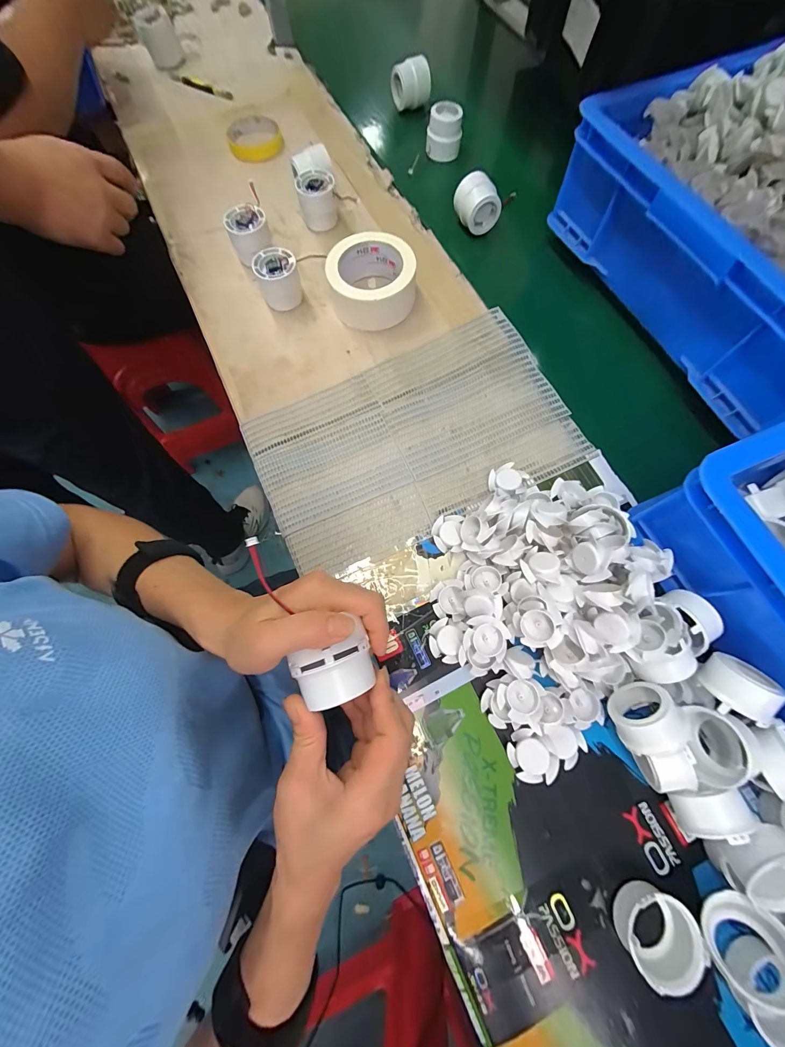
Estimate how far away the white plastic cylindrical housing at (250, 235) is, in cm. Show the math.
Opposite edges: (227, 211), (250, 267)
Physical span: about 8.1 cm
Span in the image = sqrt((250 - 227)^2 + (267 - 211)^2) = 61 px
Focal length: about 360 px
Depth = focal length * physical span / span in the image = 360 * 8.1 / 61 = 47.8 cm
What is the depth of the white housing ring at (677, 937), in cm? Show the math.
Opposite edges: (630, 882), (694, 993)
Physical span: about 9.6 cm
Span in the image = sqrt((694 - 630)^2 + (993 - 882)^2) = 128 px
Depth = focal length * physical span / span in the image = 360 * 9.6 / 128 = 27.0 cm
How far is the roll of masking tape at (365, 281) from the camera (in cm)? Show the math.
Opposite edges: (370, 231), (370, 332)
Physical span: about 12.7 cm
Span in the image = 332 - 231 = 101 px
Depth = focal length * physical span / span in the image = 360 * 12.7 / 101 = 45.3 cm
